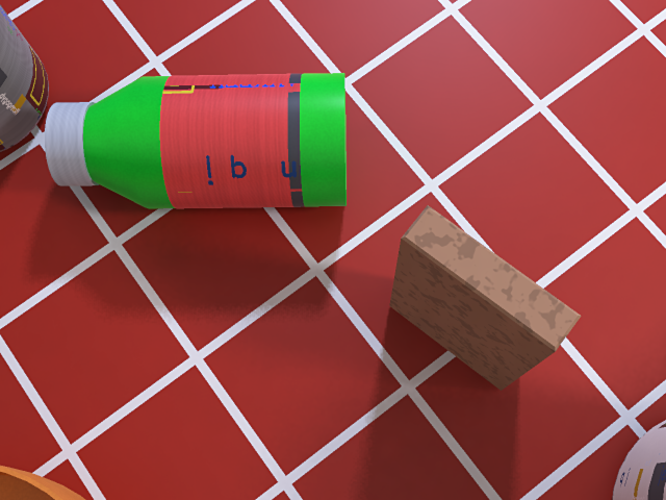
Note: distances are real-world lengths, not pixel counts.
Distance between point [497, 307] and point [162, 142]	127 mm
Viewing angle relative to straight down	16°
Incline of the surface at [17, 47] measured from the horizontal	90°
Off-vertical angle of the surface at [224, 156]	55°
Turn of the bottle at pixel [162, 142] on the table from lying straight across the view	0°
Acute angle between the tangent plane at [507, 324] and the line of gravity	0°
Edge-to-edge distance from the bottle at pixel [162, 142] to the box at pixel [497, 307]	32 mm
